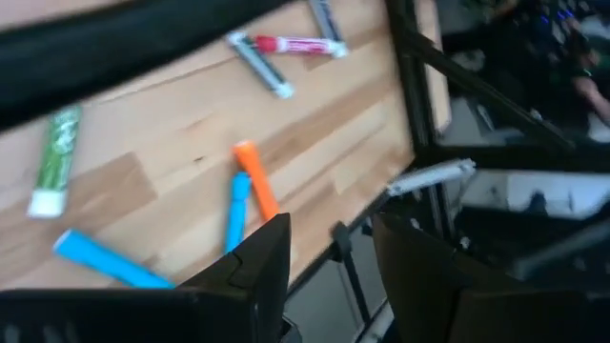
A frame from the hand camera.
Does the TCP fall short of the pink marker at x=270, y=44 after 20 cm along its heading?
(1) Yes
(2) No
(1) Yes
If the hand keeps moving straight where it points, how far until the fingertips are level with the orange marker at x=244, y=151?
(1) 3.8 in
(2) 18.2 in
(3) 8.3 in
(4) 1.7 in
(3) 8.3 in
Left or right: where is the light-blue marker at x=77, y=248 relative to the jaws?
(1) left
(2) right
(1) left
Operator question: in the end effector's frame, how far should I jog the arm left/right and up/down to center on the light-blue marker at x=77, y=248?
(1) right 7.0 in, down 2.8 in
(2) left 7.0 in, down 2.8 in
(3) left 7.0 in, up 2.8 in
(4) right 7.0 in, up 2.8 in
(2) left 7.0 in, down 2.8 in
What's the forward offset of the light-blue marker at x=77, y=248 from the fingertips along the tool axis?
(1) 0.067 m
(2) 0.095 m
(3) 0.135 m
(2) 0.095 m
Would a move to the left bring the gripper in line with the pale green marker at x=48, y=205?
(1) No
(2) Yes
(2) Yes
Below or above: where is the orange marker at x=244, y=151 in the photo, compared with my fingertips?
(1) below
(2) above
(2) above
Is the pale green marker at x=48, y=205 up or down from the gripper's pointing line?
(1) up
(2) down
(2) down
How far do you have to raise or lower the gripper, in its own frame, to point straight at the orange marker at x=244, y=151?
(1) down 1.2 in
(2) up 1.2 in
(1) down 1.2 in
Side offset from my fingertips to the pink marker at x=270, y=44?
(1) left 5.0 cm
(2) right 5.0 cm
(1) left 5.0 cm
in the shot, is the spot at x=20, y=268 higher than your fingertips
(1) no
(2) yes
(1) no
